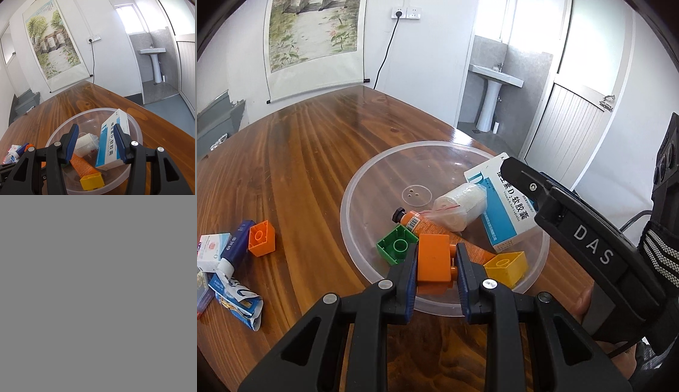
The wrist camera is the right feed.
Query: Depth-wise, which is further back, the green brick near [398, 244] or the wooden table near [296, 169]?
Result: The wooden table
Query: Guess how far the spot at [316, 287] is from the lens. Round it.
Result: Approx. 5in
Query: Tell which is farther away: the white gauze roll near [463, 203] or the orange toy brick near [434, 261].
Result: The white gauze roll
Query: Camera distance of the blue-and-white medicine box near [504, 208]? Round it.
Result: Approx. 7in
Query: What's the range from the camera to the orange tube near [426, 224]? Round it.
Result: Approx. 7in
Query: What's the camera-distance offset of the spot at [368, 125] beyond the yellow brick near [507, 267]? Round it.
Result: Approx. 8in
